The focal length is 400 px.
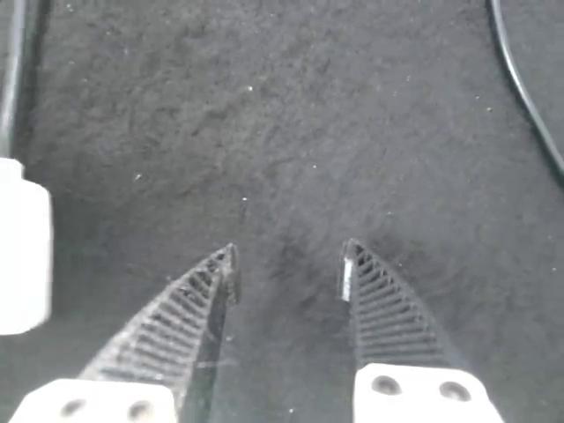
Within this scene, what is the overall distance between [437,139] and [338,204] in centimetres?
4.2

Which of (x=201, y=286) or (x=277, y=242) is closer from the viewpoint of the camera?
(x=201, y=286)

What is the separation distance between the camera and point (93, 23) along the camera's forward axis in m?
0.146

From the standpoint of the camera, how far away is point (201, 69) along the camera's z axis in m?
0.147

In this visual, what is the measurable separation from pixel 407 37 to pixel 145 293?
0.132 metres

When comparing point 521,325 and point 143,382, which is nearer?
point 143,382

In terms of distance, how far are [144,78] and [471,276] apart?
0.137 m

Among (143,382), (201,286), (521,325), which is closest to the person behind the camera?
(143,382)

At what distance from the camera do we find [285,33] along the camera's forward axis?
0.483 feet

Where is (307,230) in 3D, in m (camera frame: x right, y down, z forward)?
(0.011, 0.009, 0.143)

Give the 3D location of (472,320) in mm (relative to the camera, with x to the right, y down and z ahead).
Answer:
(68, 40, 140)

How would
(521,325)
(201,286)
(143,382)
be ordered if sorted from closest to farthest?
1. (143,382)
2. (201,286)
3. (521,325)

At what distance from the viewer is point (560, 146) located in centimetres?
14.3

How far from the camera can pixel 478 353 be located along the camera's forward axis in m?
0.139

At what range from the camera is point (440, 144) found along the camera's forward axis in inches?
5.66

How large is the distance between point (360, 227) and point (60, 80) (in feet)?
0.399

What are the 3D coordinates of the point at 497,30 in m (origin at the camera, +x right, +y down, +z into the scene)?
(0.080, -0.063, 0.145)

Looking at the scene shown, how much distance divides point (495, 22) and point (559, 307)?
10.4cm

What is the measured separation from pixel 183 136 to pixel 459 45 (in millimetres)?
105

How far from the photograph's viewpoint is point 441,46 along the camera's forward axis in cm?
14.6

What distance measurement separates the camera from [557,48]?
0.145 metres

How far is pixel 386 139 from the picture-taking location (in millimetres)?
144
